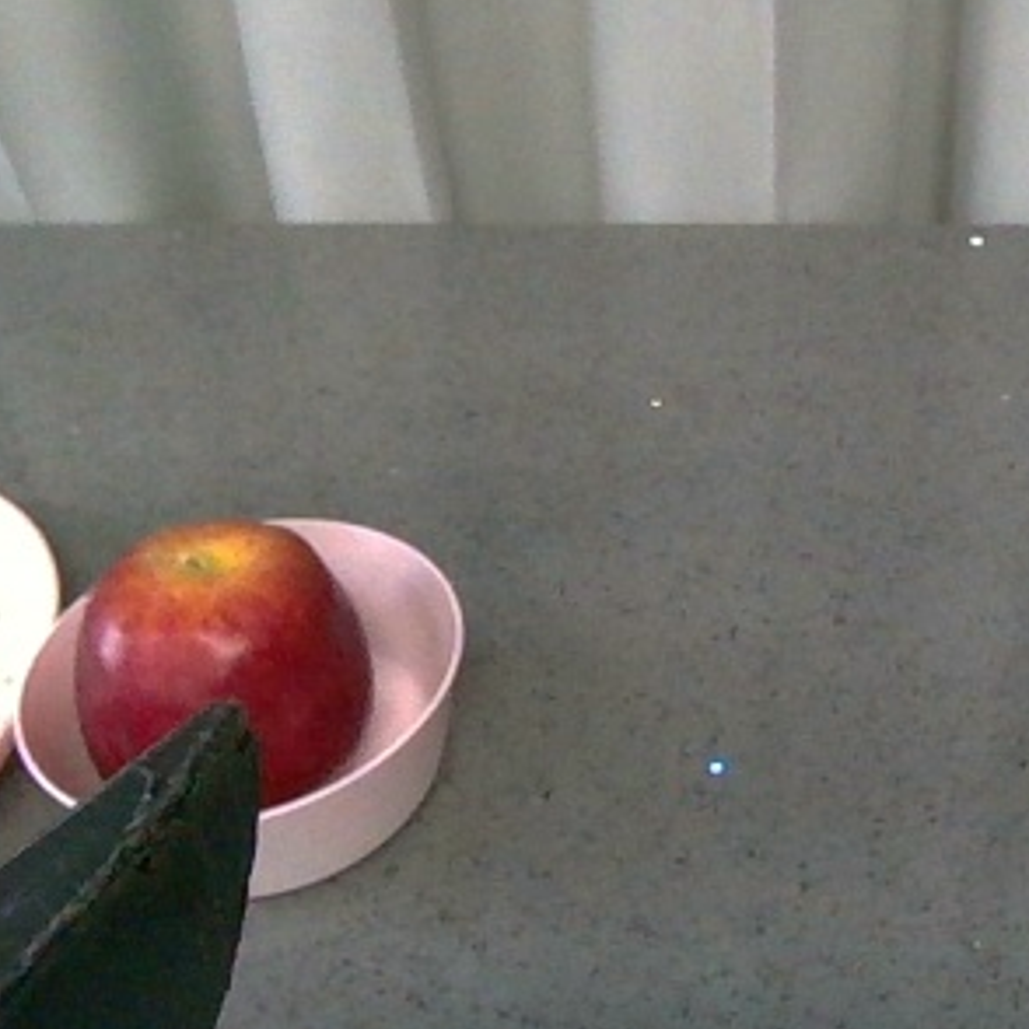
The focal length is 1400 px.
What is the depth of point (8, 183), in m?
0.710
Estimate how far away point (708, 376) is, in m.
0.592
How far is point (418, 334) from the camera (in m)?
0.622
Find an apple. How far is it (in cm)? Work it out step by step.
Pixel: (222, 607)
Endpoints: (83, 632), (369, 683)
Size in pixels = √((369 - 83)² + (683 - 632)²) = 291 px
Actual size ≈ 7.4 cm
Depth = focal length × actual size / size in pixels = 1400 × 7.4 / 291 = 35.6 cm
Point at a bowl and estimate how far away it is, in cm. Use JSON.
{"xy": [404, 596], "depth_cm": 41.9}
